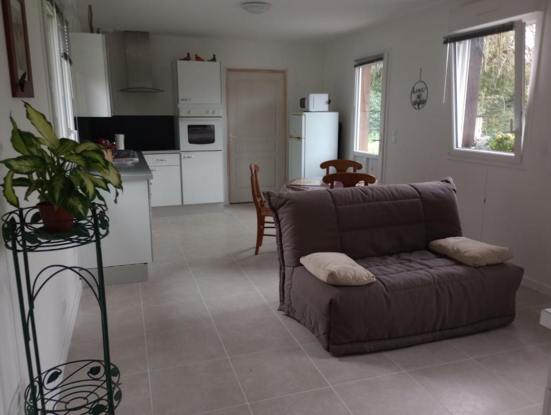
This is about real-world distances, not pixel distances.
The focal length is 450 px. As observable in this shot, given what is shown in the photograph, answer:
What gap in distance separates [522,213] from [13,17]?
375 centimetres

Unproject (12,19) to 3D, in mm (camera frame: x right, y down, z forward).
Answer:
(-1046, -746, 1789)

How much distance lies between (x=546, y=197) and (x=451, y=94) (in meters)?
1.39

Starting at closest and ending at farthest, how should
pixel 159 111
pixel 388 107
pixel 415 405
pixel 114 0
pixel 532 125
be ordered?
pixel 415 405 → pixel 532 125 → pixel 114 0 → pixel 388 107 → pixel 159 111

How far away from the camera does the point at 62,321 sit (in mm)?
2633

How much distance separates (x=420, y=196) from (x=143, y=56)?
4.42 metres

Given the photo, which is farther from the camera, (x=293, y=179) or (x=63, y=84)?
(x=293, y=179)

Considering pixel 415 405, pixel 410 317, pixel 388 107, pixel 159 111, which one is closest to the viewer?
pixel 415 405

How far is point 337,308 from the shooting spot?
8.34 ft

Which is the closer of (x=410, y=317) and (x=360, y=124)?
(x=410, y=317)

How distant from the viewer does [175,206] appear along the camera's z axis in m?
6.38

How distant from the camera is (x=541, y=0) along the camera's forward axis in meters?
3.41

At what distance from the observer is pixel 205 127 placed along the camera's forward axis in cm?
629

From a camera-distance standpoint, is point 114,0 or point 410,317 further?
point 114,0

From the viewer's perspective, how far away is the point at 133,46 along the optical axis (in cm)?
599

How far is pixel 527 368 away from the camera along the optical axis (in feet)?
8.34

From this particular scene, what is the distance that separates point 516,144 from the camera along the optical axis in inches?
147

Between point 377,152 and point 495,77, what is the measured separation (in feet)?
6.59

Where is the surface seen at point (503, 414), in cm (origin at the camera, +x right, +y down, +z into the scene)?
(109, 99, 216)

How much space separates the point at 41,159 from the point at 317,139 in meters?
5.20

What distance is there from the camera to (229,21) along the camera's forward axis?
17.7 ft

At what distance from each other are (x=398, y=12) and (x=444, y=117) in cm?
133

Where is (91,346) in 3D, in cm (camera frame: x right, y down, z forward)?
(-114, 86, 278)
